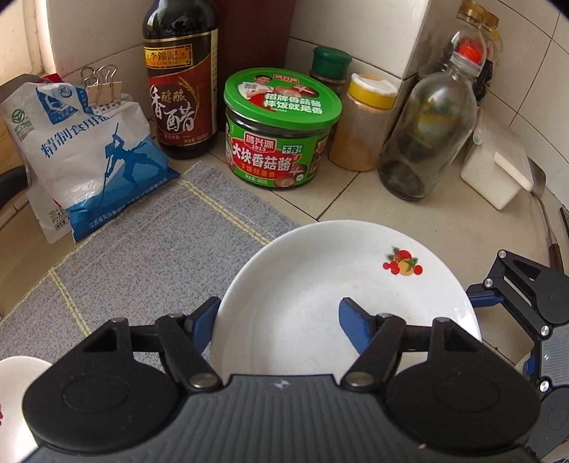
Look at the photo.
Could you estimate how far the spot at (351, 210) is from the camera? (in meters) Approximately 0.241 meters.
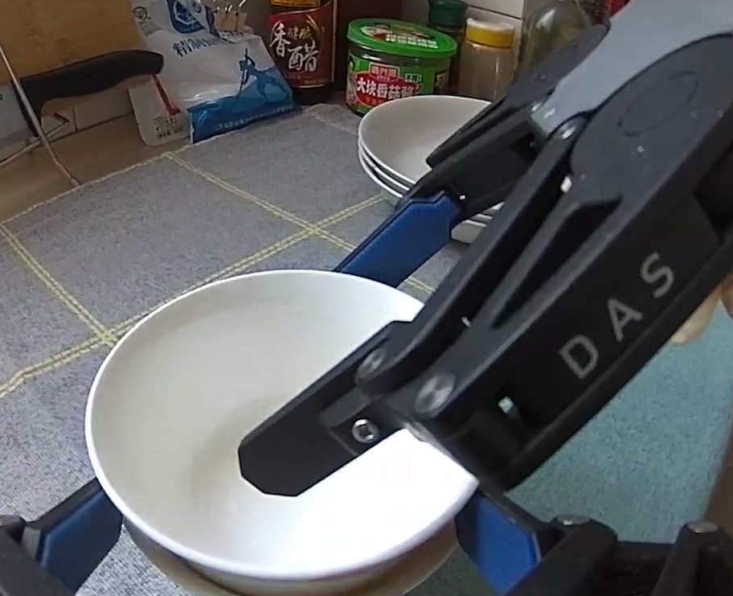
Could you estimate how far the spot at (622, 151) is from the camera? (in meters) Approximately 0.086 meters.
